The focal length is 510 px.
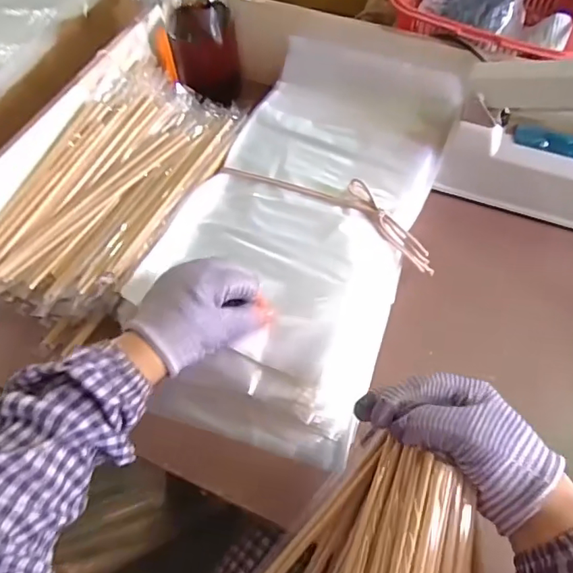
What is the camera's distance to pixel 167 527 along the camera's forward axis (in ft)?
2.629

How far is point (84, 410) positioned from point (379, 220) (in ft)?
1.052

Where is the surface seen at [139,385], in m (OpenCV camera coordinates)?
(-0.109, 0.073, 0.374)

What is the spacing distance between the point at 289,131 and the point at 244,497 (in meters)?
0.389

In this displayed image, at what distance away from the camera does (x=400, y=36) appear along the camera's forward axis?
0.582m

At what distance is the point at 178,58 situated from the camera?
0.642 meters

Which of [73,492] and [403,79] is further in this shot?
[403,79]

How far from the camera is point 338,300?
18.51 inches

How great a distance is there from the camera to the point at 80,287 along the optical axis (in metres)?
0.460

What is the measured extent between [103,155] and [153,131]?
6.1 cm

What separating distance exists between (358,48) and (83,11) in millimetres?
334

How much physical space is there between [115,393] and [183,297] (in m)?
0.092

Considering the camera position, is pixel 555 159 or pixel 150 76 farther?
pixel 150 76

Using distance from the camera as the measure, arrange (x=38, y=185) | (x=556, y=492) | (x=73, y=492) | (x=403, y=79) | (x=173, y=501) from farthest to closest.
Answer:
(x=173, y=501) → (x=403, y=79) → (x=38, y=185) → (x=73, y=492) → (x=556, y=492)

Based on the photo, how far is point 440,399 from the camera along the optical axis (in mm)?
327

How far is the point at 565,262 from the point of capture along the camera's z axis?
0.528 metres

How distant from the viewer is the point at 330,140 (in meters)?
0.582

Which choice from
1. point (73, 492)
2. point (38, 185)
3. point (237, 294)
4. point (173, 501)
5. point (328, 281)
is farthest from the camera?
point (173, 501)

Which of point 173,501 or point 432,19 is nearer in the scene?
point 432,19

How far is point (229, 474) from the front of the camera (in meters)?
0.430

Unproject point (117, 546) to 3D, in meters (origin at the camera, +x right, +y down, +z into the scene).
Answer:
(-0.271, 0.415, 0.790)

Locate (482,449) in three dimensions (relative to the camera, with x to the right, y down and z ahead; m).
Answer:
(0.115, 0.096, 0.291)

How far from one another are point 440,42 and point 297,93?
6.59 inches
